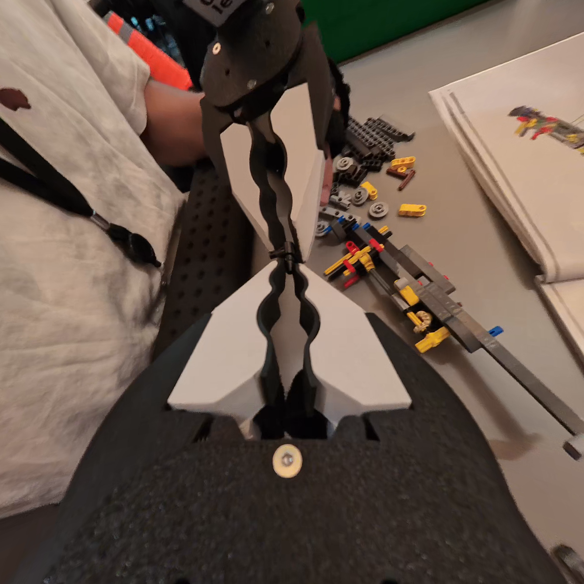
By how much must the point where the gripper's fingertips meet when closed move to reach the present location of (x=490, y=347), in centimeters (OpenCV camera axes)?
(12.7, 5.1, 0.3)

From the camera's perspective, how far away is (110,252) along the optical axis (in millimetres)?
214

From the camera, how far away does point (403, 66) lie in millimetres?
328

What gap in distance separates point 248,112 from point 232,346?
16.4 cm

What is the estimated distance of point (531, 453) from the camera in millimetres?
152

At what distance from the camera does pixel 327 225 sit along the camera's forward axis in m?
0.263

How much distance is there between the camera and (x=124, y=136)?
25.2 centimetres

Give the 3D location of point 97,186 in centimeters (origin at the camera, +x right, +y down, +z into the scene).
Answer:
(-17.3, -9.4, 21.8)

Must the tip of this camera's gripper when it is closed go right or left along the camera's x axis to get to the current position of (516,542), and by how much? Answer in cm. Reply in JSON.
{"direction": "right", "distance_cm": 4.0}

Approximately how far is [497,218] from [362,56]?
333 mm

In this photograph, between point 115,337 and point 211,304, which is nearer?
point 115,337

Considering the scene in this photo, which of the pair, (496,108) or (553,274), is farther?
(496,108)

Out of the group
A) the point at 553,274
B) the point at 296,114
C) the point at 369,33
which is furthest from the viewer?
the point at 369,33

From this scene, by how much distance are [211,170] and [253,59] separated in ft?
0.679

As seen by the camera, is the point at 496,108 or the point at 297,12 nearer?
the point at 297,12

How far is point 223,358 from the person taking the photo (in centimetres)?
7.7

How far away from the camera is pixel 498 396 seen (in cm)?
16.8

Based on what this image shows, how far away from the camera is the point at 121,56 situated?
0.926ft

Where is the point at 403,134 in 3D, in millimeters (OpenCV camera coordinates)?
(125, -176, 275)

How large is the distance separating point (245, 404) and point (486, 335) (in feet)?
0.547

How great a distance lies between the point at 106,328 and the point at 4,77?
18.9 cm

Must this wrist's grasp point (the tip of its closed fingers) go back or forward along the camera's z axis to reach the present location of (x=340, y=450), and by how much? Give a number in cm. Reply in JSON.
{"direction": "back", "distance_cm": 10.1}

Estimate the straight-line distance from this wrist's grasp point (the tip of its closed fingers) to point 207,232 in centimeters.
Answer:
18.4

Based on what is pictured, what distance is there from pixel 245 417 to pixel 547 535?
0.198 meters

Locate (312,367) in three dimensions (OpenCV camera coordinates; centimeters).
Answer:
(0.6, 2.3, 7.4)

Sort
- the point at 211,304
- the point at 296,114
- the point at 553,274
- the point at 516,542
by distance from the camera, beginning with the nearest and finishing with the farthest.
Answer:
the point at 516,542 < the point at 296,114 < the point at 553,274 < the point at 211,304

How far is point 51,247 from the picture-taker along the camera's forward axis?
175 millimetres
